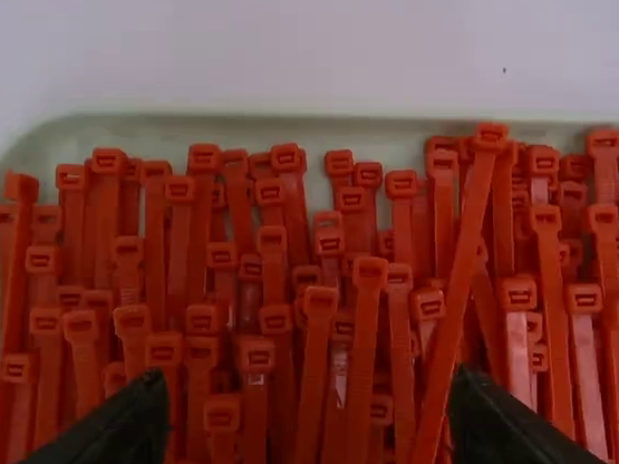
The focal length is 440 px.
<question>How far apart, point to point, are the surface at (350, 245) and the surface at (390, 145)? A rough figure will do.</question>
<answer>4 cm</answer>
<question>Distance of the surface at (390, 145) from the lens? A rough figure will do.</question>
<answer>14 cm</answer>
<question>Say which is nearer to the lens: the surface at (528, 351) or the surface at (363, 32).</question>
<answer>the surface at (528, 351)</answer>
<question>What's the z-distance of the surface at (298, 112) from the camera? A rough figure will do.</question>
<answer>14 cm</answer>
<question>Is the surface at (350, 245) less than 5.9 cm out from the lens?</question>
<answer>no</answer>
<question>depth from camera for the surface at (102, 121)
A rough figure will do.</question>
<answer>14 cm</answer>
